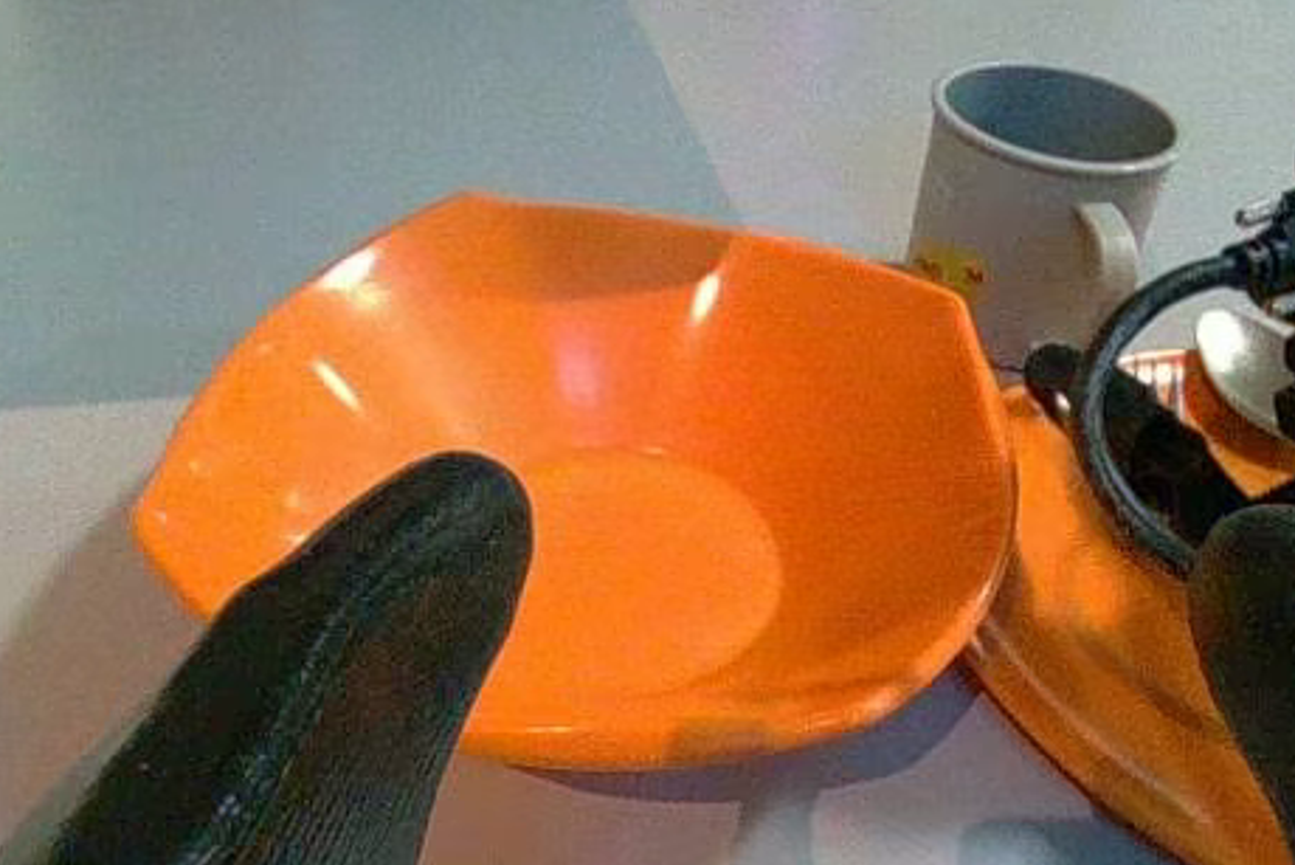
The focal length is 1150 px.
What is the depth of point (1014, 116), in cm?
39.7
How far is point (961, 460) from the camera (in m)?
0.275
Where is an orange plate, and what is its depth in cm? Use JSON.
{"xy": [747, 426], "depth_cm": 32.0}
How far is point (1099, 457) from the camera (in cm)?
20.6
